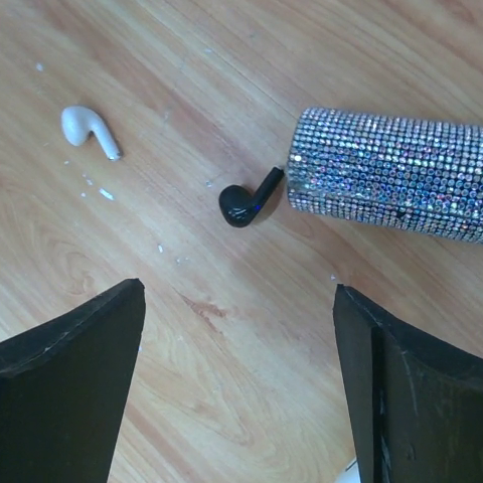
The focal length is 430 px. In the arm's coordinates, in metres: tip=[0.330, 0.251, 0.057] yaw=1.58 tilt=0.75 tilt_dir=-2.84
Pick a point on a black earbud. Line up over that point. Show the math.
Black earbud: at (242, 205)
Going straight down, the gripper lands at: (270, 262)
Gap right in the picture ≈ -0.009 m
Gap up in the picture ≈ 0.026 m
Picture right, in the arm's axes = (cos(yaw), sin(yaw)) = (cos(1.58), sin(1.58)) = (-0.009, 1.000)
Picture up, in the arm's axes = (-sin(yaw), cos(yaw)) = (-1.000, -0.009)
Move = gap right * picture right + gap up * picture up = -0.009 * (-0.009, 1.000) + 0.026 * (-1.000, -0.009) = (-0.026, -0.009) m
New position = tip + move = (0.330, 0.251) + (-0.026, -0.009) = (0.304, 0.242) m
Distance to move = sqrt((-0.026)^2 + (-0.009)^2) = 0.028 m
Lined up already (within 0.02 m)? 0.028 >= 0.02, so no
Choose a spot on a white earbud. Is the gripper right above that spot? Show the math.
White earbud: at (82, 123)
Going straight down, the gripper lands at: (270, 262)
Gap right in the picture ≈ -0.086 m
Gap up in the picture ≈ 0.063 m
Picture right, in the arm's axes = (cos(yaw), sin(yaw)) = (cos(1.58), sin(1.58)) = (-0.009, 1.000)
Picture up, in the arm's axes = (-sin(yaw), cos(yaw)) = (-1.000, -0.009)
Move = gap right * picture right + gap up * picture up = -0.086 * (-0.009, 1.000) + 0.063 * (-1.000, -0.009) = (-0.062, -0.087) m
New position = tip + move = (0.330, 0.251) + (-0.062, -0.087) = (0.268, 0.164) m
Distance to move = sqrt((-0.062)^2 + (-0.087)^2) = 0.107 m
Lined up (within 0.02 m)? 0.107 >= 0.02, so no
